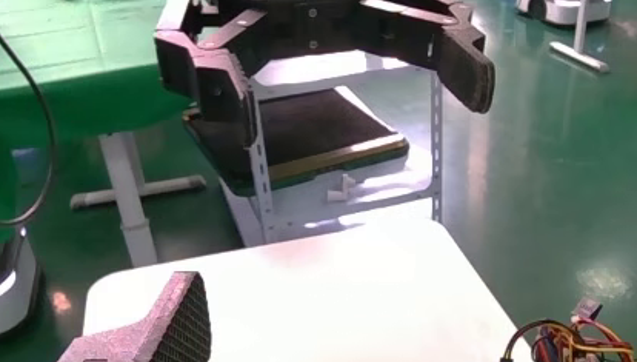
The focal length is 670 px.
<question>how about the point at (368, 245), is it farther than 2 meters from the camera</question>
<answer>no</answer>
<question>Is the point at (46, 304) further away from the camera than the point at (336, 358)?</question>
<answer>yes</answer>
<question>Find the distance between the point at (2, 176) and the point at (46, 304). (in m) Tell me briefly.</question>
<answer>roughly 0.71 meters</answer>
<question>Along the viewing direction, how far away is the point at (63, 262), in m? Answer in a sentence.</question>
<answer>It's roughly 2.29 meters from the lens.</answer>
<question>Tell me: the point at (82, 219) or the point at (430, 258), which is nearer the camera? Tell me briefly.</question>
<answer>The point at (430, 258).</answer>
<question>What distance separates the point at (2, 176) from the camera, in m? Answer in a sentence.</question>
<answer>The point at (2, 176) sits about 1.51 meters away.</answer>
